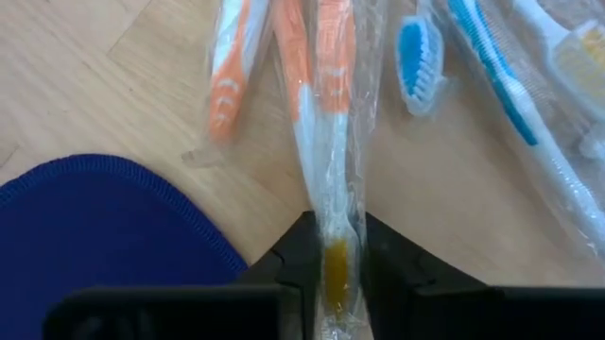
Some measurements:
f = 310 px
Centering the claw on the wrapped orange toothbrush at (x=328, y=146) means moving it 0.3cm to the left and 2.9cm up.
